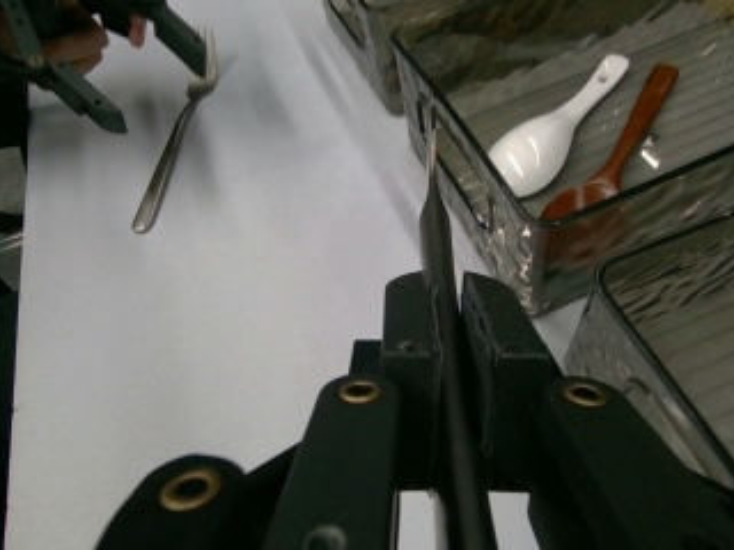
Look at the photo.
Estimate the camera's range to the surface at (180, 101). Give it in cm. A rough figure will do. 40 centimeters.
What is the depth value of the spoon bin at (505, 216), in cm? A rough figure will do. 20 centimeters.
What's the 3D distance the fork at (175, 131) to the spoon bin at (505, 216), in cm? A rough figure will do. 28 centimeters.
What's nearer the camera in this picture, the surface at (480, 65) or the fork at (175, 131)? The surface at (480, 65).
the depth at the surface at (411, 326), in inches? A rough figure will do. 3 inches.
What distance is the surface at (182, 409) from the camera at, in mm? 253 millimeters.
